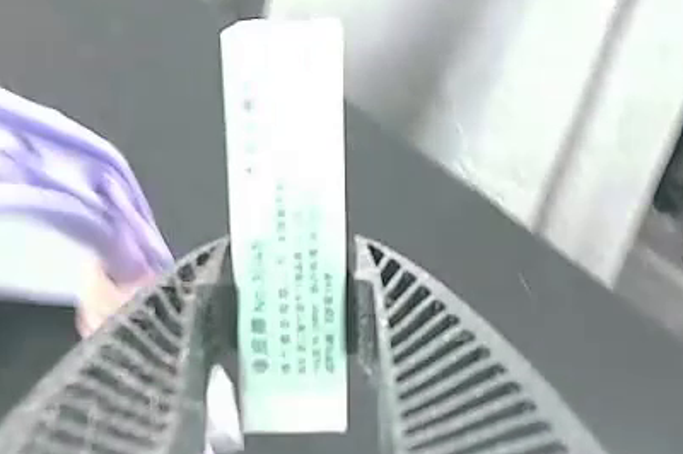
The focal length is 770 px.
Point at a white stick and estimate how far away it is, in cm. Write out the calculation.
Pixel: (287, 236)
Endpoints: (281, 22), (291, 431)
Apparent size = √((291 − 281)² + (431 − 22)²) = 409 px
True size ≈ 6.8 cm
Distance from the camera = focal length × true size ÷ apparent size = 770 × 6.8 ÷ 409 = 12.8 cm
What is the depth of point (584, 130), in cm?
68.9
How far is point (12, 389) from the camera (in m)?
0.32
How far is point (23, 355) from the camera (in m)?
0.33
